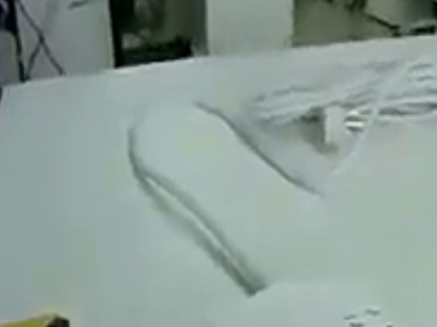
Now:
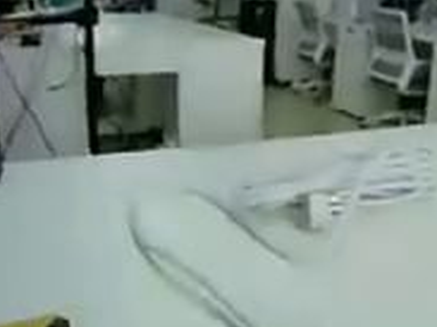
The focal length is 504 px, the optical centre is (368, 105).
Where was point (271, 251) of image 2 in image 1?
[278, 173]
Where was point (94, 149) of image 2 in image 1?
[118, 62]
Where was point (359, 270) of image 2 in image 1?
[375, 198]
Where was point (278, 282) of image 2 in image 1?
[283, 211]
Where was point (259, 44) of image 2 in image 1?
out of view
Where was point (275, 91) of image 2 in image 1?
out of view
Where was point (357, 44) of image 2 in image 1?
out of view
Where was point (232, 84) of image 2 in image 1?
out of view
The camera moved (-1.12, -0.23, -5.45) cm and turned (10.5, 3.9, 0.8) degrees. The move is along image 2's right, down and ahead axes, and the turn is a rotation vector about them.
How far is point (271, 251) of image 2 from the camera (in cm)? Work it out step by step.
Same point in image 1: (278, 173)
Lens distortion: too large to triangulate
Depth ≈ 43.7 cm
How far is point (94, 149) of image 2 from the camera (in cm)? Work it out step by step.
Same point in image 1: (118, 62)
Lens distortion: too large to triangulate
Depth ≈ 172.1 cm
